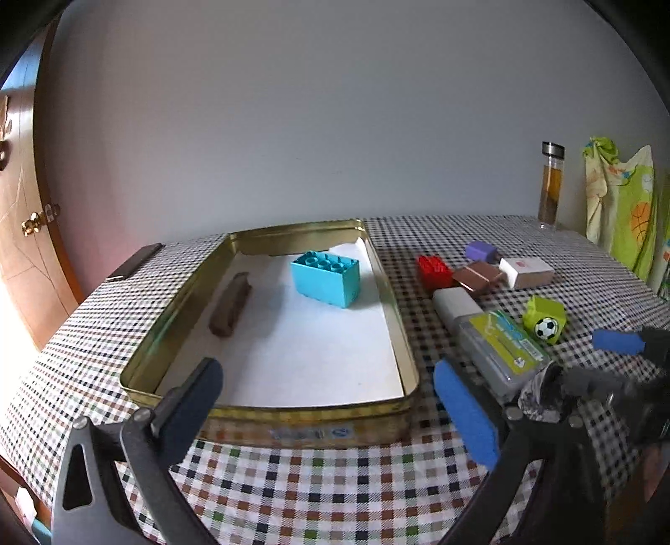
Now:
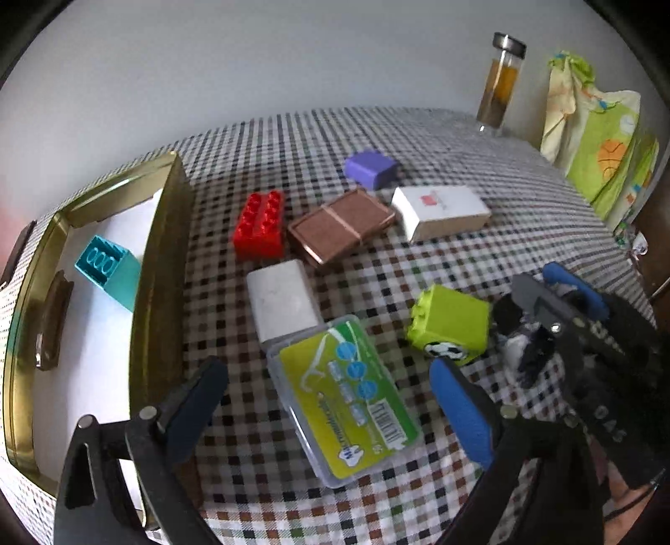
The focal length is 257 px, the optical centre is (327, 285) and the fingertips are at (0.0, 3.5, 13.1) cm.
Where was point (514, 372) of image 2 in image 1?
[583, 341]
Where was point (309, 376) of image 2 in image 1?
[488, 328]
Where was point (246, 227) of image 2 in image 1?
[427, 267]
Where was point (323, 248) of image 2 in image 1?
[471, 284]
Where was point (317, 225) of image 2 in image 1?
[464, 274]
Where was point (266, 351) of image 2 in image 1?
[456, 324]
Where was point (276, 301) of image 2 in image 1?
[457, 302]
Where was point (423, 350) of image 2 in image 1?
[534, 331]
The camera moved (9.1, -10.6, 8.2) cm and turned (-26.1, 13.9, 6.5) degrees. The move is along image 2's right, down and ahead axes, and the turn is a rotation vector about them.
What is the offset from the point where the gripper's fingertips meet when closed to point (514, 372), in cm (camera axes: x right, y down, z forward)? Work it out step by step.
Same point in image 1: (583, 341)
Lens distortion: large, but it has little effect on this depth
With the camera's turn undone = (583, 341) rotated by (26.1, -13.9, -6.5) degrees = (484, 200)
Shift in y = 200 − 372 = -172 px
Pixels from centre = 200 − 285 = -85 px
Depth = (focal length × move down − pixels from centre × move ahead) / shift = (257 × (-10.6) − (-85) × 8.2) / (-172) = (-2724.2 − (-697)) / (-172) = -2027.2 / (-172) = 11.8 cm
Right of the camera ≈ 11.3 cm
Down from the camera ≈ 5.2 cm
Offset = (right, down, depth) − fingertips = (11.3, 5.2, 11.8) − (0.0, 3.5, 13.1) = (11.3, 1.7, -1.3) cm
Is that point where the fingertips would close? no
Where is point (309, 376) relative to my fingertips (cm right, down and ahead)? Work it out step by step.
Same point in image 1: (488, 328)
Lens distortion: large, but it has little effect on this depth
With the camera's turn undone = (488, 328) rotated by (26.1, -13.9, -6.5) degrees = (412, 196)
Shift in y = 196 − 376 = -180 px
Pixels from centre = 196 − 285 = -89 px
Depth = (focal length × move down − pixels from centre × move ahead) / shift = (257 × (-10.6) − (-89) × 8.2) / (-180) = (-2724.2 − (-729.8)) / (-180) = -1994.4 / (-180) = 11.1 cm
Right of the camera ≈ -0.8 cm
Down from the camera ≈ 4.1 cm
Offset = (right, down, depth) − fingertips = (-0.8, 4.1, 11.1) − (0.0, 3.5, 13.1) = (-0.8, 0.6, -2.0) cm
Is that point where the fingertips would close? yes
